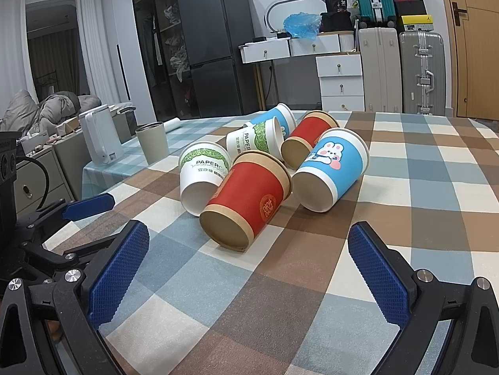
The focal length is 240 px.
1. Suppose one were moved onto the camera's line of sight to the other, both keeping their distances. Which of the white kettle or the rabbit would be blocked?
the white kettle
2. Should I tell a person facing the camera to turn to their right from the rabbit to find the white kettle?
yes
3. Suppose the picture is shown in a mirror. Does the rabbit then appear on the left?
yes
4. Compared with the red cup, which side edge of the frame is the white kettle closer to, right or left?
left
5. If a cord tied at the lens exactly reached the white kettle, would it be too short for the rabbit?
no
